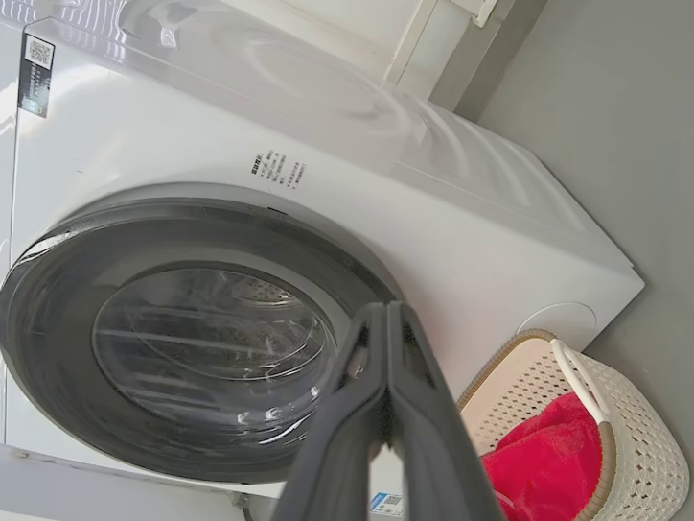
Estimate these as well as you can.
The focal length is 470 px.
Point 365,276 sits 48.4 cm from the camera.
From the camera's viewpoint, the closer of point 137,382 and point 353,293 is point 353,293.
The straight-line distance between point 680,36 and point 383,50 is 80.2 cm.
